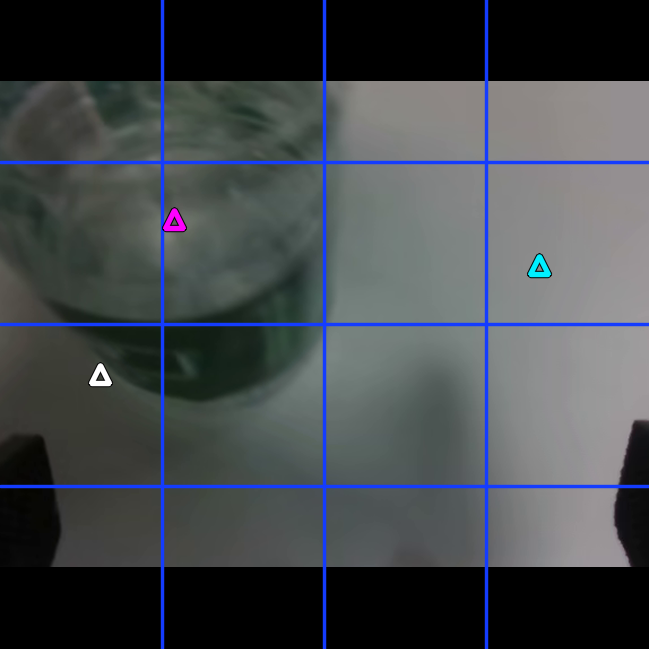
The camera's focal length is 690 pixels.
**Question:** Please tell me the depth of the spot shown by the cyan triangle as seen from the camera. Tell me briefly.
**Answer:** 182 mm, roughly.

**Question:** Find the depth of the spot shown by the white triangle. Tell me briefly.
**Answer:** Estimated at 164 mm.

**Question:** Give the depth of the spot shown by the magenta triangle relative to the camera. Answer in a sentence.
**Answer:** The camera is 182 mm from the spot shown by the magenta triangle.

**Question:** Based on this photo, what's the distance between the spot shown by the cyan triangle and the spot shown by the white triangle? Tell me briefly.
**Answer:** 114 mm or so.

